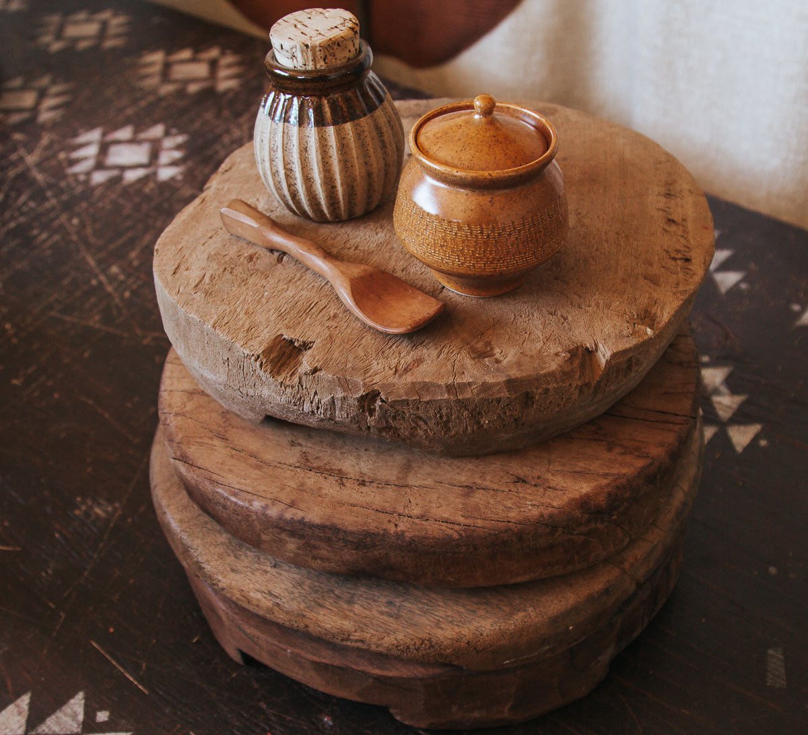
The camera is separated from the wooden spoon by 0.666 m.
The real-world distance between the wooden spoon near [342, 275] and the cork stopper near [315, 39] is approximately 0.133 m.
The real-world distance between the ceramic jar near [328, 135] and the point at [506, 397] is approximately 0.191 m.
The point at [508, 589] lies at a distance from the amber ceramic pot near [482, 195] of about 0.230 m.
